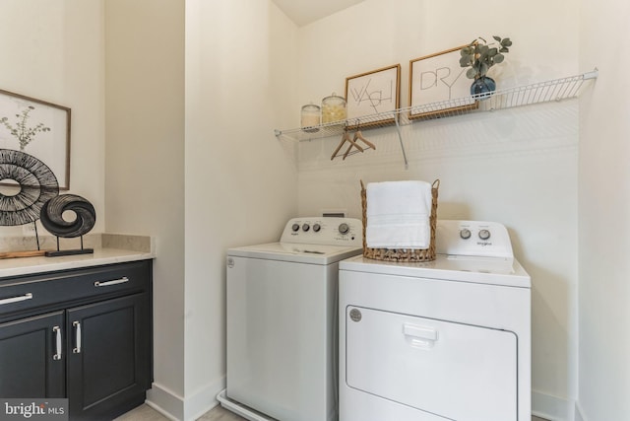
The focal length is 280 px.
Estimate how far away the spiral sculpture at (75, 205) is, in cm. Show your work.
Edges: (39, 216), (96, 216)
Actual span ≈ 30.1 cm
Span in the image = 96 - 39 = 57 px
Depth = focal length * actual span / span in the image = 280 * 30.1 / 57 = 147.9 cm
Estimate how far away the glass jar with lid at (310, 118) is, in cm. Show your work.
Edges: (310, 103), (310, 133)
Actual span ≈ 21.2 cm
Span in the image = 133 - 103 = 30 px
Depth = focal length * actual span / span in the image = 280 * 21.2 / 30 = 197.9 cm
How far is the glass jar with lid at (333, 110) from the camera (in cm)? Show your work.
Edges: (333, 93), (333, 123)
Actual span ≈ 21.0 cm
Span in the image = 123 - 93 = 30 px
Depth = focal length * actual span / span in the image = 280 * 21.0 / 30 = 196.0 cm
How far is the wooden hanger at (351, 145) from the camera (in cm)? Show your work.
Edges: (346, 130), (331, 160)
Actual span ≈ 22.0 cm
Span in the image = sqrt((346 - 331)^2 + (160 - 130)^2) = 34 px
Depth = focal length * actual span / span in the image = 280 * 22.0 / 34 = 181.2 cm
